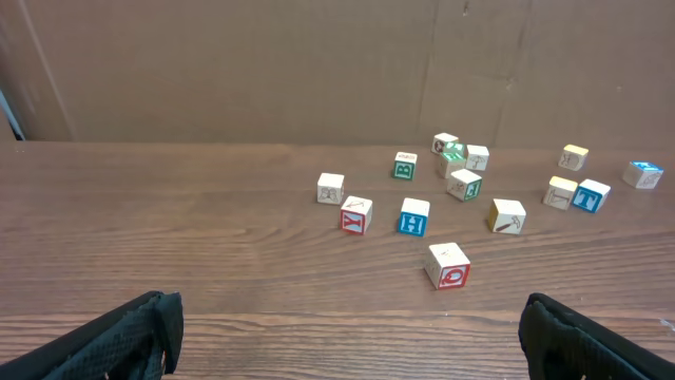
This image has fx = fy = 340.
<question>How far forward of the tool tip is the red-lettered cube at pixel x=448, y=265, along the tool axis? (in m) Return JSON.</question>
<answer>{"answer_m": 0.180}</answer>
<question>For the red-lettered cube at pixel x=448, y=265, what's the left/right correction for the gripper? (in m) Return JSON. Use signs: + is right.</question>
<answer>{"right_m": 0.100}</answer>
